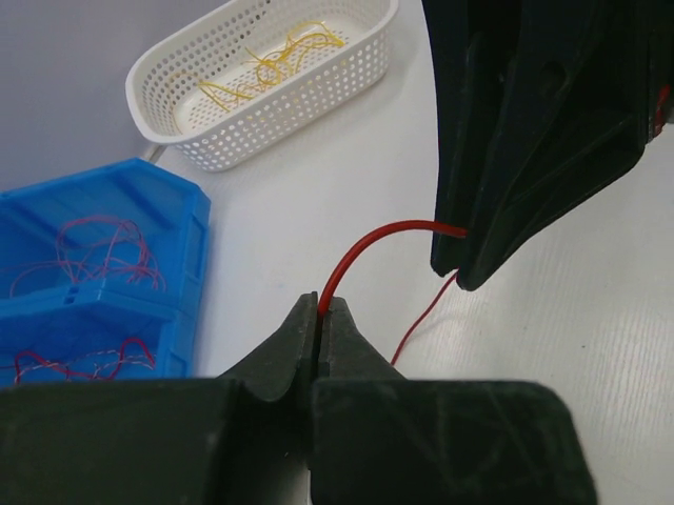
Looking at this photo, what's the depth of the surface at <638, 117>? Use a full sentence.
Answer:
The surface at <638, 117> lies at roughly 13.4 centimeters from the camera.
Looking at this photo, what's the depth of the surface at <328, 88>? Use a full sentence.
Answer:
The surface at <328, 88> lies at roughly 50.3 centimeters from the camera.
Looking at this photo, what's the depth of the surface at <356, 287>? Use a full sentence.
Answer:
The surface at <356, 287> lies at roughly 40.8 centimeters from the camera.
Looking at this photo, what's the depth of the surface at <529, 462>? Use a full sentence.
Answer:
The surface at <529, 462> lies at roughly 2.9 centimeters from the camera.
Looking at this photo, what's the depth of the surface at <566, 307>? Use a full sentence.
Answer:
The surface at <566, 307> lies at roughly 34.7 centimeters from the camera.
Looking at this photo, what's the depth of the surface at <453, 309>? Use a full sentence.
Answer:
The surface at <453, 309> lies at roughly 37.2 centimeters from the camera.
